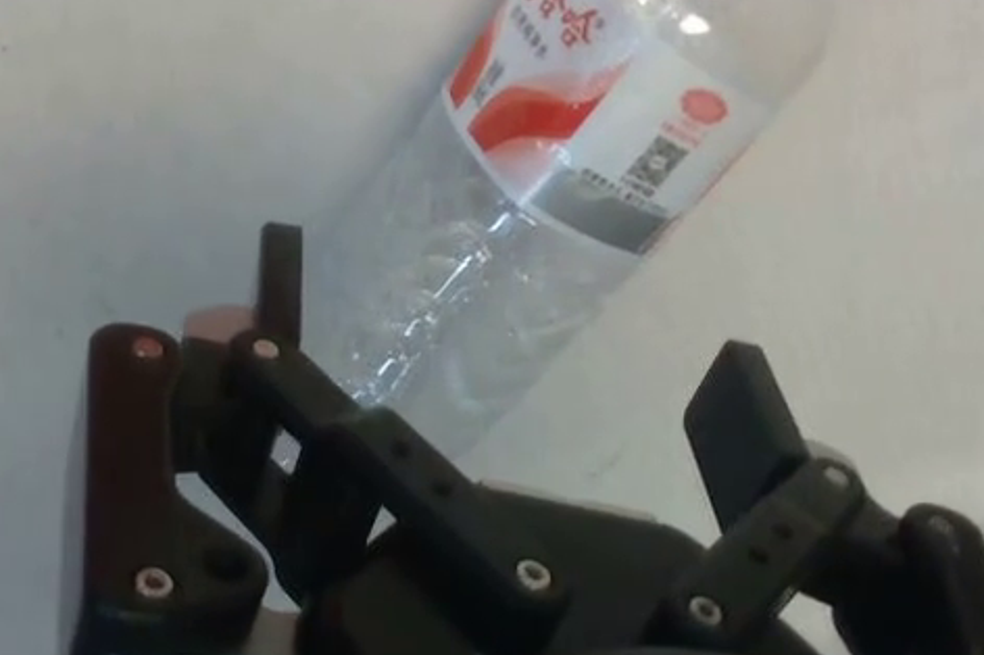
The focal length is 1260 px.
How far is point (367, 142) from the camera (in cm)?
35.6
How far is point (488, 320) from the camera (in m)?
0.328
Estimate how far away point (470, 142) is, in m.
0.313
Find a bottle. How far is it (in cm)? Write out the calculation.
Pixel: (611, 92)
Opposite edges: (458, 68), (662, 240)
Size in pixels = sqrt((662 - 458)**2 + (240 - 68)**2) = 267 px
Physical size ~ 6.7 cm
Depth = focal length * physical size / size in pixels = 1260 * 6.7 / 267 = 31.6 cm
